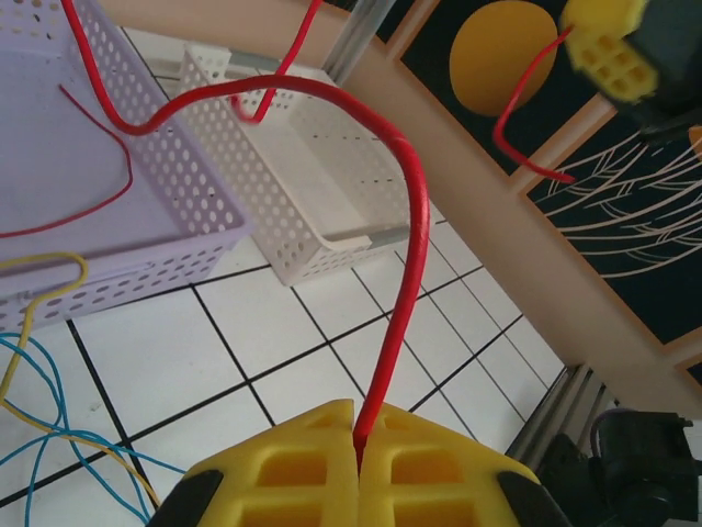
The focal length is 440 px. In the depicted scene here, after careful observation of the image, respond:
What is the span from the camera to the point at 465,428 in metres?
0.465

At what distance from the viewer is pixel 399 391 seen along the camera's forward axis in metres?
0.445

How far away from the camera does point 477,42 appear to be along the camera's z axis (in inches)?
28.49

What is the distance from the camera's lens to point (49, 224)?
0.335m

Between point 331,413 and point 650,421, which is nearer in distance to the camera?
point 331,413

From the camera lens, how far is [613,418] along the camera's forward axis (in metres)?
0.421

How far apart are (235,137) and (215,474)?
1.376 feet

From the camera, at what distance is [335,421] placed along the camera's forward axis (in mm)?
81

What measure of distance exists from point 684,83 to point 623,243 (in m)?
0.510

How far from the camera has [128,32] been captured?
56.6 cm

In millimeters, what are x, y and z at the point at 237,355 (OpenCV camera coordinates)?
(-94, 75, 366)

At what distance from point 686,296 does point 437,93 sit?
1.678ft

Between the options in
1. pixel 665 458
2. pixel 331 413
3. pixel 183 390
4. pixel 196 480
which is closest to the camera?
pixel 196 480

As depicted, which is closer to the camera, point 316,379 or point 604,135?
point 316,379

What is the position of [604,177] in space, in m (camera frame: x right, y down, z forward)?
(0.388, -0.134, 0.652)

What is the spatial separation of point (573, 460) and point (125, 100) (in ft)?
2.067

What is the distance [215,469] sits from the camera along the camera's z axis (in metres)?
0.065
